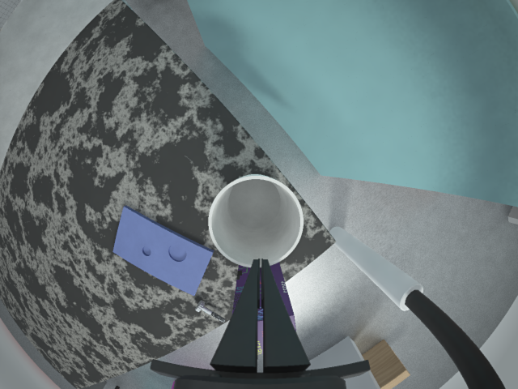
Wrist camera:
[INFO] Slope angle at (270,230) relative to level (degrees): 89
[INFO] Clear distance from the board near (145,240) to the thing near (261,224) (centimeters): 7.9
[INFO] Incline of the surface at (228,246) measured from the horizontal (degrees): 90
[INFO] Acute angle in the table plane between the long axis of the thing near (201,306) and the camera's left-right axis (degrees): 38
